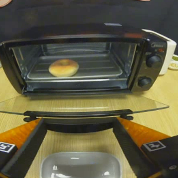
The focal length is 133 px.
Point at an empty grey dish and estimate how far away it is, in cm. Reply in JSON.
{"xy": [80, 170], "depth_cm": 17.3}
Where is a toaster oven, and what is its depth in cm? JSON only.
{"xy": [82, 62], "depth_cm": 39.6}
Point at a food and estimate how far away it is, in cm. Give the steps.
Position in the image: (63, 68)
Endpoints: (48, 68), (78, 68)
Size in pixels = 78 - 48 = 30 px
Real size ≈ 7.3 cm
Depth = focal length · real size / size in pixels = 133 · 7.3 / 30 = 32.4 cm
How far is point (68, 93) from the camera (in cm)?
32.9
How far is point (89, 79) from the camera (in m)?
0.317
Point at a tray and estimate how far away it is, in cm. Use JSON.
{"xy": [97, 71], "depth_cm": 34.1}
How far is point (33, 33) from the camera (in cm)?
29.4
